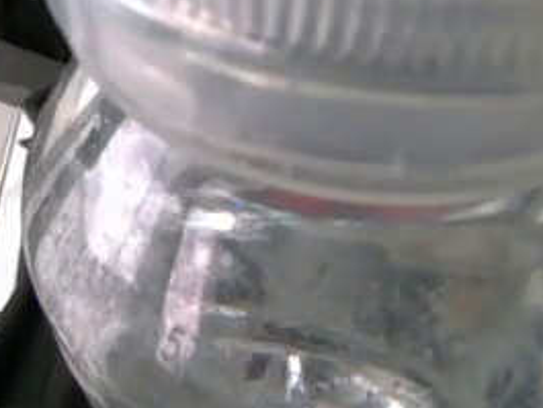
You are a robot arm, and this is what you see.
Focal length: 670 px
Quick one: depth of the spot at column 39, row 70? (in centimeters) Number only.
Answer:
48.9
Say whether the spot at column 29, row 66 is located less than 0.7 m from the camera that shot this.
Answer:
Yes
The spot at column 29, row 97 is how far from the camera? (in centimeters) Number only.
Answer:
49.4
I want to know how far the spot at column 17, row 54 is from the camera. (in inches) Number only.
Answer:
18.8
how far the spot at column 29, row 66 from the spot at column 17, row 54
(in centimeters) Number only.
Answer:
1.2
